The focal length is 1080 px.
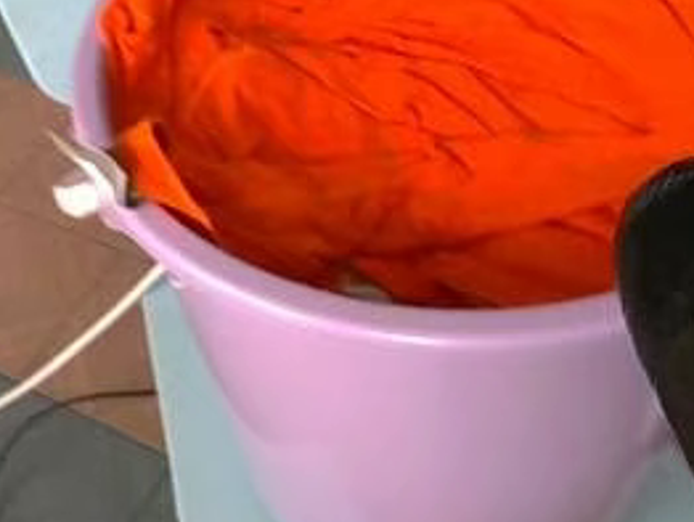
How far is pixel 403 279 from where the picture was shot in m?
0.46

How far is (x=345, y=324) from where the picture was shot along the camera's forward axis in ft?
1.17

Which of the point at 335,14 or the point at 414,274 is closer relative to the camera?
the point at 414,274

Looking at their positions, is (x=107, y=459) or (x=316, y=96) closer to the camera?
(x=316, y=96)

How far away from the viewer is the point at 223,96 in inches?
18.28

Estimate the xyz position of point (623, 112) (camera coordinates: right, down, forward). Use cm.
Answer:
(12.1, -6.6, 48.3)

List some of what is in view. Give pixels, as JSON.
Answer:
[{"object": "bucket", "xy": [462, 427]}]

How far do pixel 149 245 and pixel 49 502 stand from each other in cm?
66.6

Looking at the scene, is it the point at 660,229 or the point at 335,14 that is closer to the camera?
the point at 660,229

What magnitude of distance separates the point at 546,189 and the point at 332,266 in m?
0.10

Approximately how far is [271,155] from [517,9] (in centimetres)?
15.5

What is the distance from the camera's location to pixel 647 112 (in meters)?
0.48

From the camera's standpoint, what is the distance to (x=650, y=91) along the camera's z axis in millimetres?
480

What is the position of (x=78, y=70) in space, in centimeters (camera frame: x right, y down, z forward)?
(-11.6, -8.2, 44.7)

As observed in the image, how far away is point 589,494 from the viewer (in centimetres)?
48.0

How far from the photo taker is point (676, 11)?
495 mm

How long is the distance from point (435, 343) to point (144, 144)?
5.01 inches

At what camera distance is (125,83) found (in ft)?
1.51
